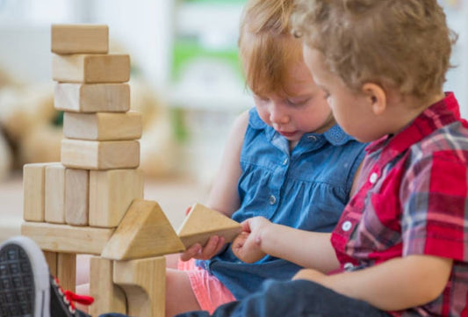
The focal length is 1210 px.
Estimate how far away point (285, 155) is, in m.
1.746
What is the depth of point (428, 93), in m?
1.486
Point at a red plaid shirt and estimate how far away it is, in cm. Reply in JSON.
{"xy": [414, 204], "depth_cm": 144.0}
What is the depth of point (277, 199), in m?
1.743
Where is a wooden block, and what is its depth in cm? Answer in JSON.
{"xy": [67, 237], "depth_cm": 162.1}
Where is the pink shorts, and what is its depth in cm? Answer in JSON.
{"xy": [205, 286], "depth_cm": 177.0}
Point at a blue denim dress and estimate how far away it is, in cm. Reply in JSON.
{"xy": [286, 194], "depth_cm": 173.6}
